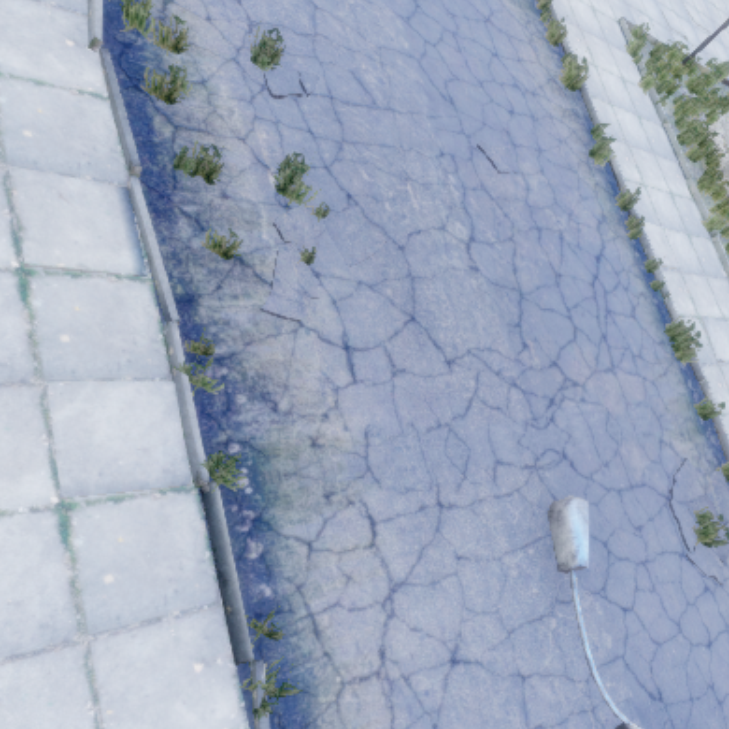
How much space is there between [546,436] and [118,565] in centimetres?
527

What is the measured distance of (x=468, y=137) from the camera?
9677mm

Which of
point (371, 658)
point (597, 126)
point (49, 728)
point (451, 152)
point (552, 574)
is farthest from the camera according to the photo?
point (597, 126)

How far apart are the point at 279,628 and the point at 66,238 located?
378 centimetres

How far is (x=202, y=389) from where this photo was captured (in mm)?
5607

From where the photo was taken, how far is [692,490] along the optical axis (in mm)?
8761

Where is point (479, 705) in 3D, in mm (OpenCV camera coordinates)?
(1135, 3385, 5409)

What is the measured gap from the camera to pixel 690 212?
13.1 m

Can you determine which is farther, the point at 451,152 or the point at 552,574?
the point at 451,152

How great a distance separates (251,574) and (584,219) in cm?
843

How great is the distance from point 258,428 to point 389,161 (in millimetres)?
4458

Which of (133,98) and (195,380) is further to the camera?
(133,98)

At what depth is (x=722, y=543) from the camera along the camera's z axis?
807 centimetres

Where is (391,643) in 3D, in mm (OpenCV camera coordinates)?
(255, 2638, 5295)

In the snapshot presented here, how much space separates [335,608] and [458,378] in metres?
3.23

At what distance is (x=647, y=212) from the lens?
11.9m

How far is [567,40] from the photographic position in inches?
505

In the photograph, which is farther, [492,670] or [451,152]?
[451,152]

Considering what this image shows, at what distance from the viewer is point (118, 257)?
5.81 metres

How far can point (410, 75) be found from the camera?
9558mm

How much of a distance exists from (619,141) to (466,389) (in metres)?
8.22

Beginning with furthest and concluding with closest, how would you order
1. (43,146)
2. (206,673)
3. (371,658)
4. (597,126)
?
(597,126) > (43,146) > (371,658) > (206,673)

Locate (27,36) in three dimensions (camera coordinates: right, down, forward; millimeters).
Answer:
(-3081, -2958, 6456)
